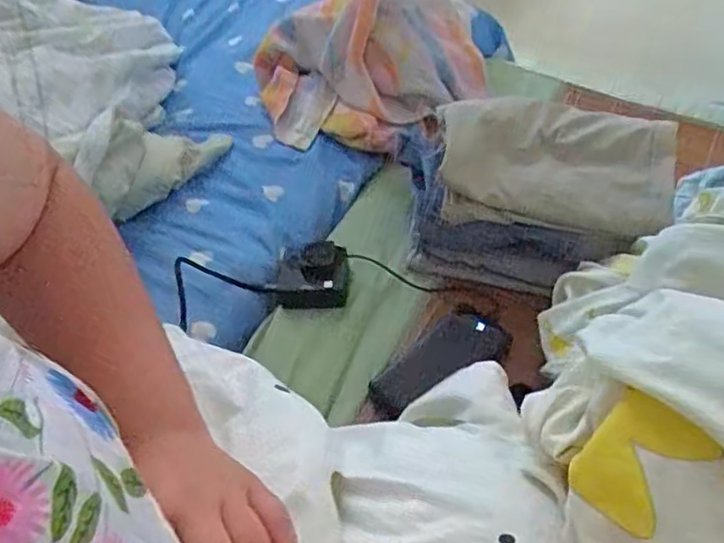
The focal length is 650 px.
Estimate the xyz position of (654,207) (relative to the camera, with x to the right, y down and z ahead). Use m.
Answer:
(0.304, -0.067, 0.684)

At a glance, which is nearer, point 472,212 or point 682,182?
point 472,212

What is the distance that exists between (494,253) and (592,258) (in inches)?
4.32

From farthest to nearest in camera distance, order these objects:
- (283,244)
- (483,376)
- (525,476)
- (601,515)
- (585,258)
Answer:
(283,244), (585,258), (483,376), (525,476), (601,515)

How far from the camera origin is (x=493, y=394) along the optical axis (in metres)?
0.562

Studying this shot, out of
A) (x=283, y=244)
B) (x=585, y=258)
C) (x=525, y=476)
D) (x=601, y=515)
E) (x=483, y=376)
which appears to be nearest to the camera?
(x=601, y=515)

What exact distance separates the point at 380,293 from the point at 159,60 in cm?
64.6

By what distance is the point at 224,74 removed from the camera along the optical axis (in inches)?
44.42

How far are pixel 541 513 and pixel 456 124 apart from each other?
480 mm

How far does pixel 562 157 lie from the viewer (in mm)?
746

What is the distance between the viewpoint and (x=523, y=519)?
0.396 m

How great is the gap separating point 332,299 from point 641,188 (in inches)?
14.20

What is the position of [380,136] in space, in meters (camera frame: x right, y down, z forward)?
(0.025, -0.188, 0.909)

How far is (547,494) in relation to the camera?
0.415 m

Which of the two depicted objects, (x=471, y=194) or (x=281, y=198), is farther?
(x=281, y=198)

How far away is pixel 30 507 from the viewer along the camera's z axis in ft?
0.708

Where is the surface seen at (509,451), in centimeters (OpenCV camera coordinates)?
(10.0, 12.1, 44.7)

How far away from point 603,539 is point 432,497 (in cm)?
9.9

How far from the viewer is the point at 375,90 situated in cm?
93.6

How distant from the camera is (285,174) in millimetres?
915

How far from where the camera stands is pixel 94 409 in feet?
0.968

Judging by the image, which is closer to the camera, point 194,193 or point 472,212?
point 472,212

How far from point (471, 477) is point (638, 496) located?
10.2 cm
